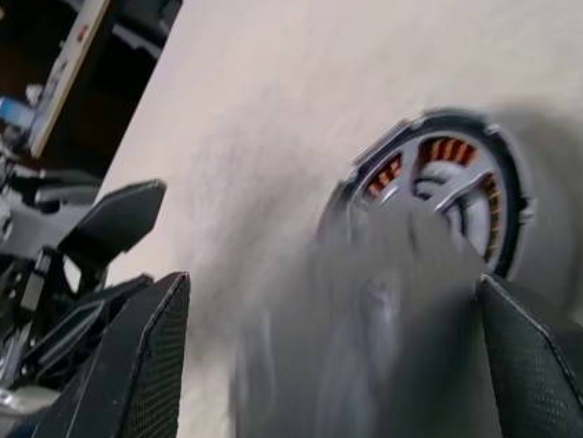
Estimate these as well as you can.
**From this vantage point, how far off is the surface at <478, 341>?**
10.3 centimetres

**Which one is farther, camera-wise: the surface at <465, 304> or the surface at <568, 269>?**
the surface at <568, 269>

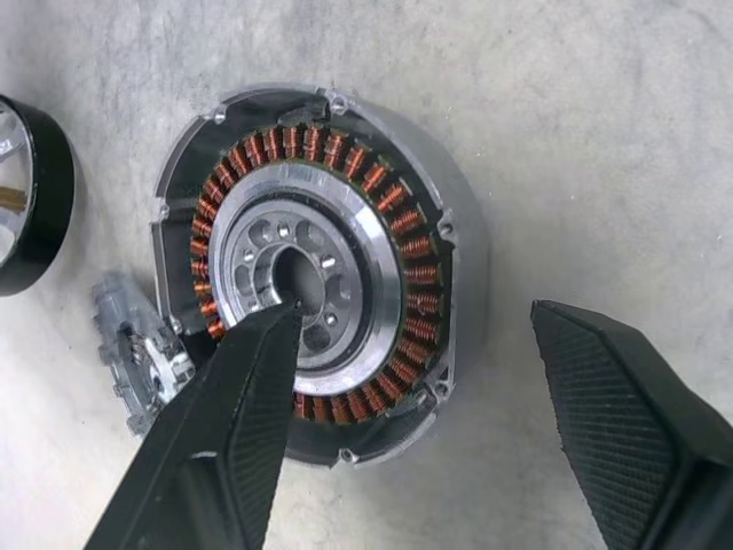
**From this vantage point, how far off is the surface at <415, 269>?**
10.6 centimetres

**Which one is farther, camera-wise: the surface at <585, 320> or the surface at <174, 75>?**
the surface at <174, 75>

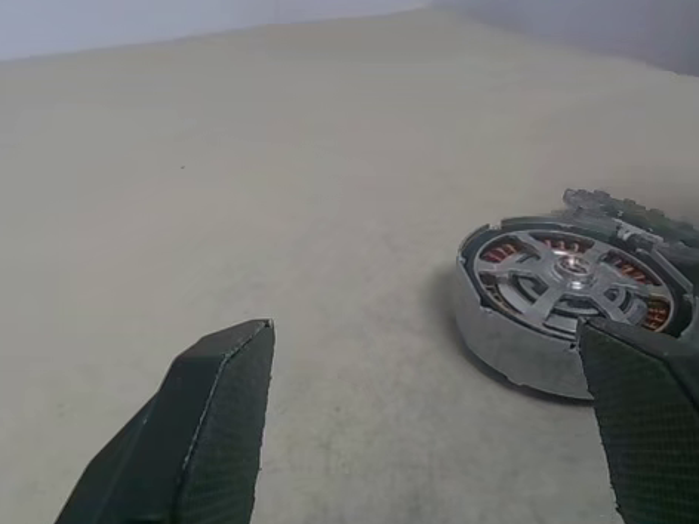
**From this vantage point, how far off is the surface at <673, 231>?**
27.9 centimetres

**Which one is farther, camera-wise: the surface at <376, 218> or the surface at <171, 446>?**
the surface at <376, 218>

